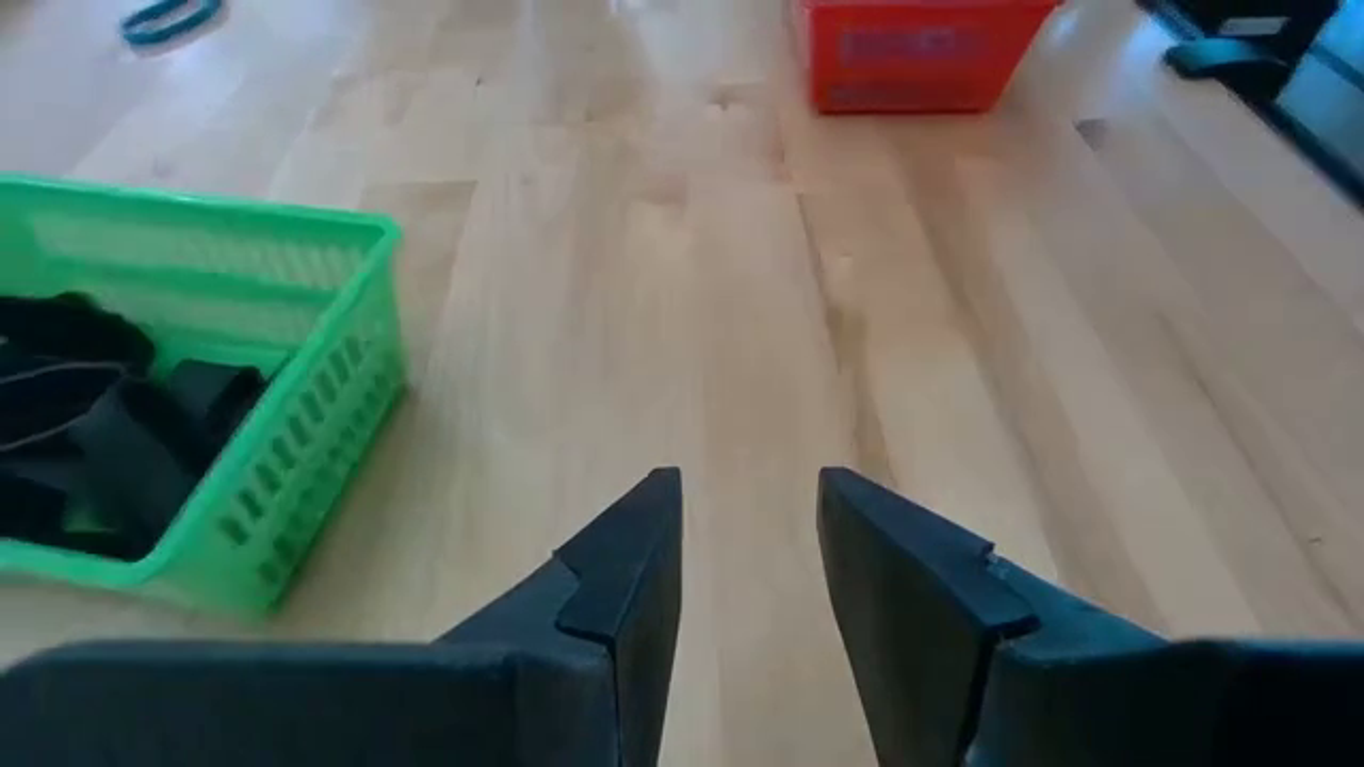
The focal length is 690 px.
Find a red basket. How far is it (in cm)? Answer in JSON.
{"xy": [902, 54], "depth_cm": 30.6}
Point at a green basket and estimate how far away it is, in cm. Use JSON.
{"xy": [248, 280], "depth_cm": 21.4}
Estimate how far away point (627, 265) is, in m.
0.267
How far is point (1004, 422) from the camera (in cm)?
21.6
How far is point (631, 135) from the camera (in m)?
0.327
